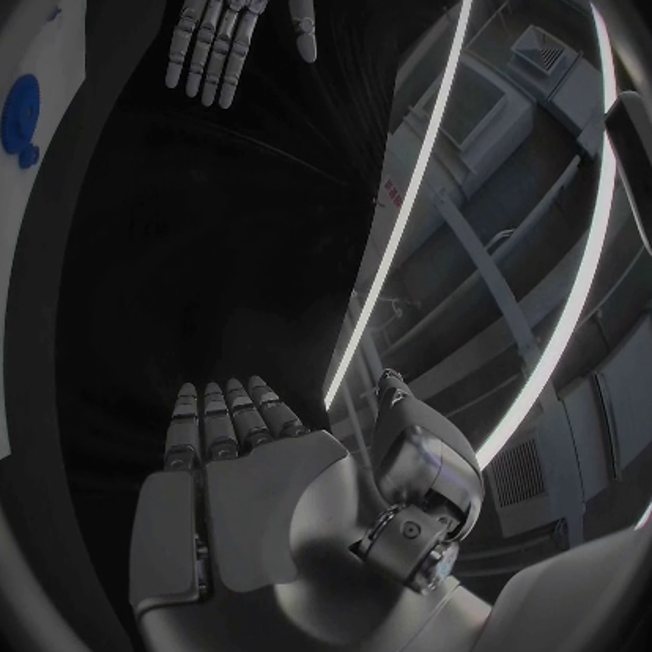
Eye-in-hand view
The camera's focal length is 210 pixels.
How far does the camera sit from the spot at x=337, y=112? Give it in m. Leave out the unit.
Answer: 0.75
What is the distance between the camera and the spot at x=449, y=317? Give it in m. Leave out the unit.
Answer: 2.20
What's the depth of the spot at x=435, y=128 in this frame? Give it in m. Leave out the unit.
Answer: 1.26
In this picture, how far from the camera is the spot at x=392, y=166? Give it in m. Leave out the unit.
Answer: 2.36
